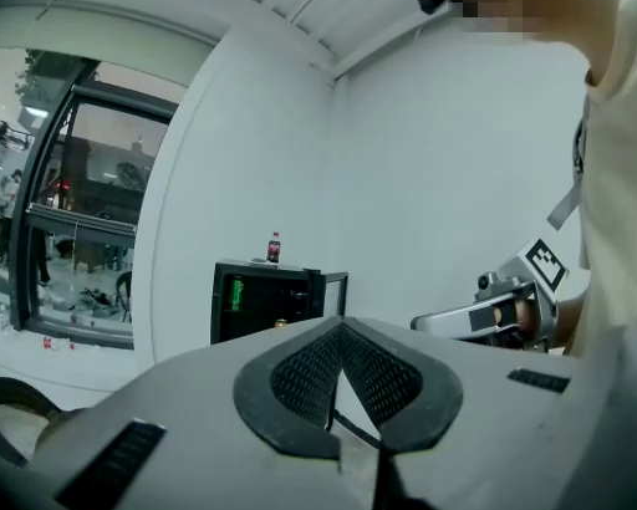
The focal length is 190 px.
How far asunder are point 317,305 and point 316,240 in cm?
61.4

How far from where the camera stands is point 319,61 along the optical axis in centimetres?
110.3

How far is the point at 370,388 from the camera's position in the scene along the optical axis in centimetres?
8.3

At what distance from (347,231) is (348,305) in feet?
1.41

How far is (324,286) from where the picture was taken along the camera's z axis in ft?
2.31

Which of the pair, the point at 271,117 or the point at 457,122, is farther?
the point at 271,117

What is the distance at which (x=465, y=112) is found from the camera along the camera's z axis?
602mm

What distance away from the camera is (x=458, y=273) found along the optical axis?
25.92 inches

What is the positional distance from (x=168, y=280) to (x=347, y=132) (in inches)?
56.25

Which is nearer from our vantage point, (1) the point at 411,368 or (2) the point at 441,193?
(1) the point at 411,368

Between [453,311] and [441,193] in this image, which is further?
[441,193]

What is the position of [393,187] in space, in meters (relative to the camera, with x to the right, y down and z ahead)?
(0.399, -0.356, 0.902)

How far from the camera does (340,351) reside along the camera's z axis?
108 mm

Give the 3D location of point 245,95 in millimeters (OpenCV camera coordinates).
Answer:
(-489, -983, 900)

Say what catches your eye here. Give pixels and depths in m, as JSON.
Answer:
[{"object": "fridge", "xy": [265, 299], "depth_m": 0.888}]

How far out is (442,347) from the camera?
67mm

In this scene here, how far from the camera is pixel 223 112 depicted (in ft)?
2.78

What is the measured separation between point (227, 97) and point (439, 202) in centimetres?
132.4
